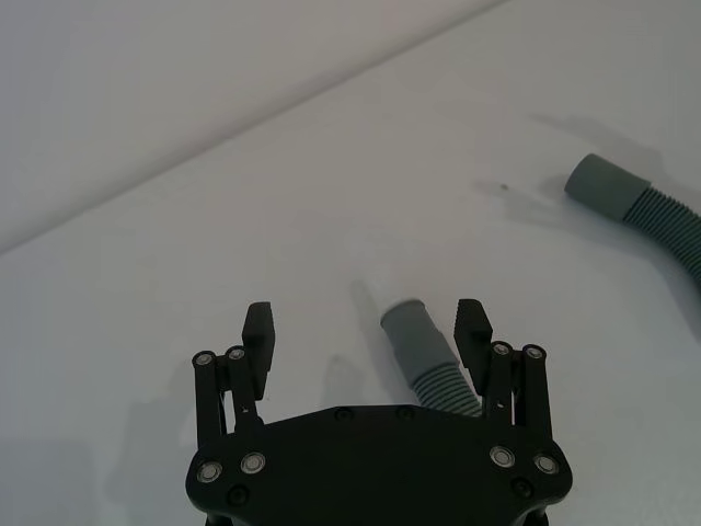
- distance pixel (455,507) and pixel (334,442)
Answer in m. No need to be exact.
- 0.03 meters
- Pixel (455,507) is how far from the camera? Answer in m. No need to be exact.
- 0.09 meters
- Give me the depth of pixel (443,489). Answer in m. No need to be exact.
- 0.09 meters
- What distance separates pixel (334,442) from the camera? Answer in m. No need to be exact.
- 0.11 meters
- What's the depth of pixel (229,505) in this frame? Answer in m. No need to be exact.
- 0.09 meters
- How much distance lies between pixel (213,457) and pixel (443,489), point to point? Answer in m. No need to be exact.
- 0.06 meters
